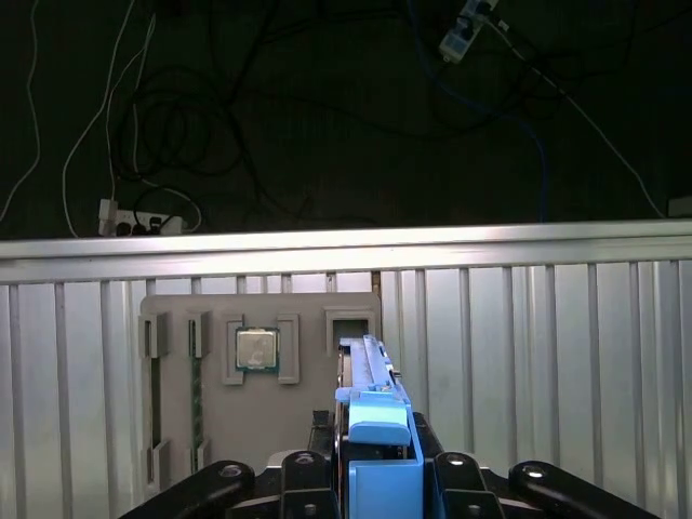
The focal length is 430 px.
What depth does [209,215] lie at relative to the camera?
1200mm

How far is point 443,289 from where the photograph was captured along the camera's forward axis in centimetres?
38.2

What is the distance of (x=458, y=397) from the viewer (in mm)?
382

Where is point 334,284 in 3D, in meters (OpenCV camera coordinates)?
(-0.010, 0.017, 0.379)

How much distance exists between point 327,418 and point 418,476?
0.037 m

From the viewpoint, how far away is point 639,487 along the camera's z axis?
1.273 feet

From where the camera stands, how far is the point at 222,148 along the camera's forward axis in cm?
120.0

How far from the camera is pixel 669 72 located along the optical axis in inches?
49.25

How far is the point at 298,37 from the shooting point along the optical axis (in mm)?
1201

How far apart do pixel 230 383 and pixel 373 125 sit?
39.64 inches

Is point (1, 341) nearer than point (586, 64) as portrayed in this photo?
Yes

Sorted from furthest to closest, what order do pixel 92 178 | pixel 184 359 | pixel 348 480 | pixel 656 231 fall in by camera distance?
pixel 92 178, pixel 656 231, pixel 184 359, pixel 348 480

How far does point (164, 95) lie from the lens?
119.5 centimetres

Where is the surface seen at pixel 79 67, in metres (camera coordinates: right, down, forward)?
(-0.754, -0.559, 1.194)

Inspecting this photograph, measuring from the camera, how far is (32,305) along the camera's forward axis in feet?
1.207

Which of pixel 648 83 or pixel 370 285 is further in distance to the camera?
pixel 648 83

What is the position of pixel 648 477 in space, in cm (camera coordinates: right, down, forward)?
(27.7, 19.5, 38.8)

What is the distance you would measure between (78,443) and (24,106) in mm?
1222

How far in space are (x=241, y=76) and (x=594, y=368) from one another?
115.0 centimetres

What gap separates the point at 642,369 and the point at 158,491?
436 mm

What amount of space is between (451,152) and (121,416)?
109.4cm

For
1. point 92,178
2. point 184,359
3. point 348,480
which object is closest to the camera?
point 348,480

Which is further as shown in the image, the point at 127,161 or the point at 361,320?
the point at 127,161
